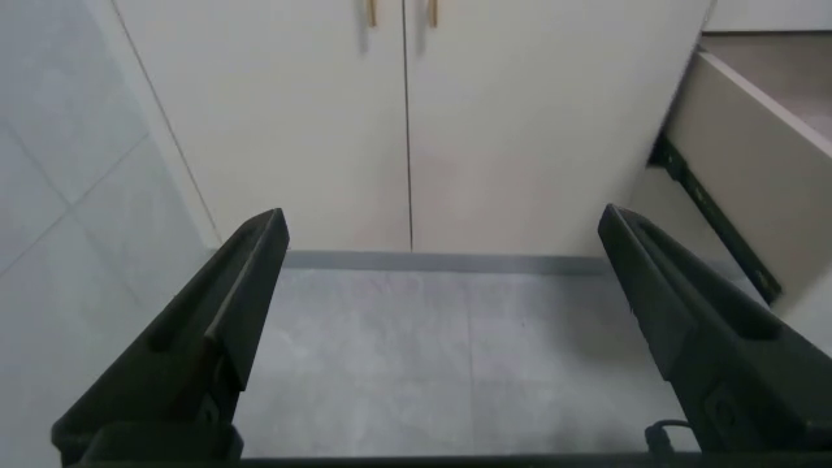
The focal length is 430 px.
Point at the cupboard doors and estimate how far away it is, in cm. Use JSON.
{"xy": [521, 117], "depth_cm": 69.0}
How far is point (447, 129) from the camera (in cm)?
71.1
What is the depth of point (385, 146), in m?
0.74
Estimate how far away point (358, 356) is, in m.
0.86
